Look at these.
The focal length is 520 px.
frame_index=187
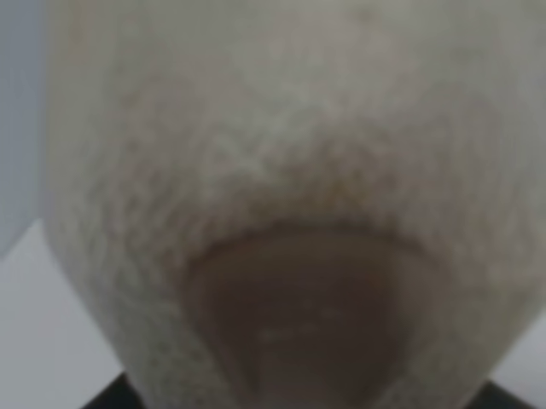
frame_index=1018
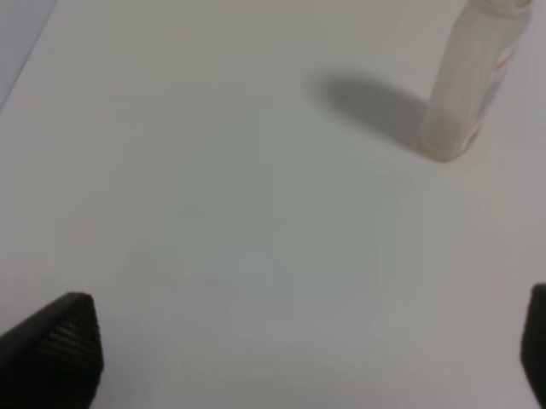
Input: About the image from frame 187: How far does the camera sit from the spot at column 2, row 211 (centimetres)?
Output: 22.6
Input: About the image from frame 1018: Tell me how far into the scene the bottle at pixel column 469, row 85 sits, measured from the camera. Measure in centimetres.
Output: 39.6
